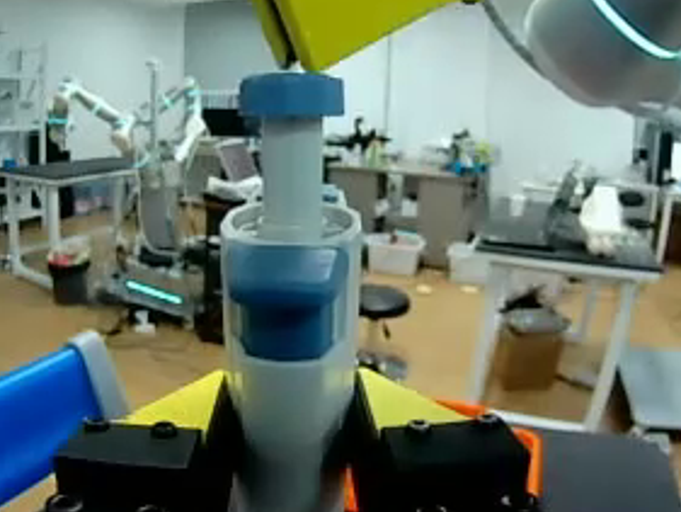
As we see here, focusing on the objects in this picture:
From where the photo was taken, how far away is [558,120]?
4694 millimetres

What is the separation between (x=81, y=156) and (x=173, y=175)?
2660 mm

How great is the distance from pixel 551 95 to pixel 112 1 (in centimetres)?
484.2

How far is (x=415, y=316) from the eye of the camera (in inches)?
121.56

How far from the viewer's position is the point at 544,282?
9.840 ft

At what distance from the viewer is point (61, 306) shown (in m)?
2.700

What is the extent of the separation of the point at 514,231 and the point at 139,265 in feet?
6.342

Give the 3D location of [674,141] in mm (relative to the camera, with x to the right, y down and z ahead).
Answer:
(3301, -967, 4182)

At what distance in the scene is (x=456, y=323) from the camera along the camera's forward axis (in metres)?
2.998

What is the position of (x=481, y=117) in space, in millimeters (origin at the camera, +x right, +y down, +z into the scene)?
(1399, -1313, 4797)

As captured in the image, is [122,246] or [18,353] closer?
[18,353]

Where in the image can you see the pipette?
(287, 404)

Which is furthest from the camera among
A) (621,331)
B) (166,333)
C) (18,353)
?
(166,333)

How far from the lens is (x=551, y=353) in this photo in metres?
2.210

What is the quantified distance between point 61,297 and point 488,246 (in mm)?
2387

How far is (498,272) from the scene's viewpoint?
180.4 centimetres

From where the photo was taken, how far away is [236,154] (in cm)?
265.1

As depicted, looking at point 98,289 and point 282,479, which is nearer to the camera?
point 282,479
